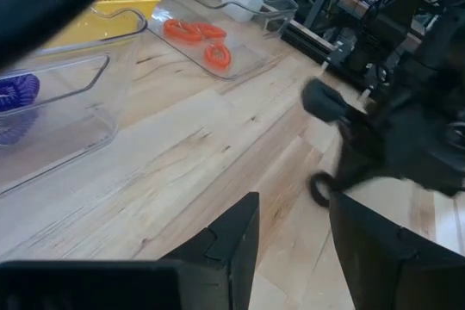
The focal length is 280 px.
Q: If the orange-red spring keychain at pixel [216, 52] is handed over to where the purple coil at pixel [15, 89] sits, which way does it travel in the image, right or left?
A: left
Q: If the two objects were actually the same size, which would look bigger in the image, the orange-red spring keychain or the purple coil?
A: the purple coil
Q: If this photo were cropped to just its left half, would most of the purple coil survive the crop?
A: yes
Q: Someone ordered these by distance from the lens, farthest first: the purple coil, then the orange-red spring keychain. Is that wrong or correct?
A: wrong
Q: If grasping right here misses the orange-red spring keychain, should the retry be further to the left or right in the camera view?
A: left
